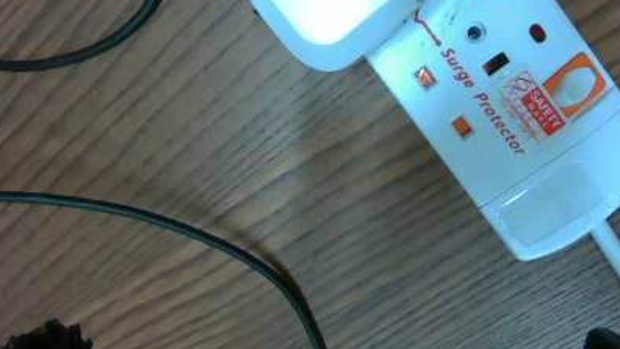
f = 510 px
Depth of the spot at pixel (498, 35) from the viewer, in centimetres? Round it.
17 cm.

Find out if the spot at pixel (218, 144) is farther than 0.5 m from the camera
No.

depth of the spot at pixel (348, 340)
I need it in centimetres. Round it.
24 cm.

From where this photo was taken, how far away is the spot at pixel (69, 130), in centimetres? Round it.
24 cm.

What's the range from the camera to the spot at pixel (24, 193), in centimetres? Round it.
24 cm.

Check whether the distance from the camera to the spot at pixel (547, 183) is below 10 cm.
No.

